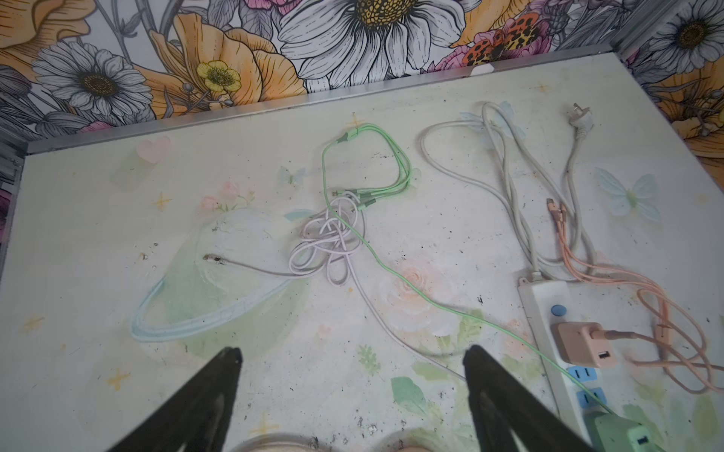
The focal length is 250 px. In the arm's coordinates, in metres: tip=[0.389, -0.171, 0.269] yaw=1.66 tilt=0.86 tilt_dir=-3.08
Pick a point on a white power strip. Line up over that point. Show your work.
White power strip: at (541, 294)
Spot straight below the gripper: (345, 341)
Offset right in the picture ≈ 0.256 m
Offset up in the picture ≈ 0.049 m
Picture right, in the arm's axes = (cos(yaw), sin(yaw)) = (cos(1.66), sin(1.66)) = (-0.089, 0.996)
Picture up, in the arm's axes = (-sin(yaw), cos(yaw)) = (-0.996, -0.089)
Move = offset right * picture right + offset up * picture up = 0.256 * (-0.089, 0.996) + 0.049 * (-0.996, -0.089) = (-0.072, 0.251) m
New position = tip + move = (0.389, -0.171) + (-0.072, 0.251) = (0.317, 0.080) m
Length of the move = sqrt((-0.072)^2 + 0.251^2) = 0.261 m
Lined up already (within 0.02 m)? 0.261 >= 0.02, so no
